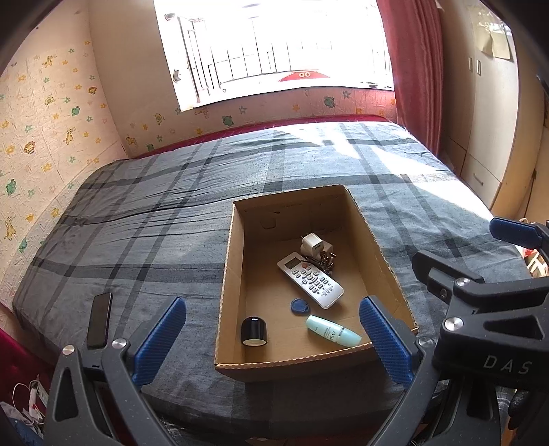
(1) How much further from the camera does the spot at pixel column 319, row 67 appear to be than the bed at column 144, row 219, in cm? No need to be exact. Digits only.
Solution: 77
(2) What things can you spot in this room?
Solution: I can see a bed with a checked cover, a box of small items including a white remote-like object and a pale green tube, a dark phone-like object, a window, a red curtain and black-and-blue grippers.
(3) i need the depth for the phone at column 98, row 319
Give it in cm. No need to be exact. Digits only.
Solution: 35
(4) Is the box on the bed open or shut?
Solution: Open at the top
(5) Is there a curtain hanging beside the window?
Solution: Yes, a red curtain hangs to the right of the window.
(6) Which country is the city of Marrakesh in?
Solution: Marrakesh is in Morocco.
